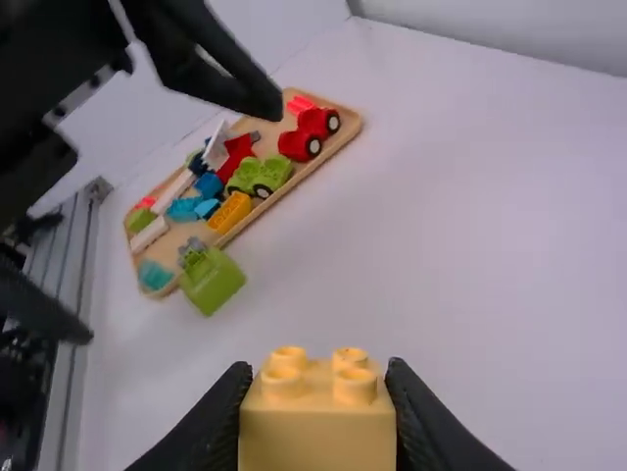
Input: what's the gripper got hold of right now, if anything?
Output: a pale yellow toy block with studs
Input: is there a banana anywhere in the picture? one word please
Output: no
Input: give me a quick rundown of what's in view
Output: dark gripper fingers hold a pale yellow studded block near the bottom of the view, over a plain light surface. towards the upper left is a wooden tray full of colorful toy pieces, including red and green toy vehicles. a green block sits by the near edge of the tray.
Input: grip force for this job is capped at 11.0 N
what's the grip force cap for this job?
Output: 11.0 N
Input: How much distance separates the camera from the surface at <508, 320>, in centimetres? Roughly is fine. Format: JSON
Output: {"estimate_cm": 28}
